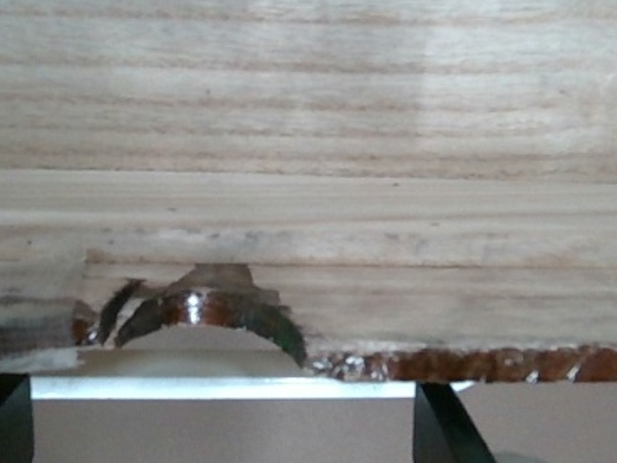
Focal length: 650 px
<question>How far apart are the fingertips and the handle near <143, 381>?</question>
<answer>about 2.2 cm</answer>
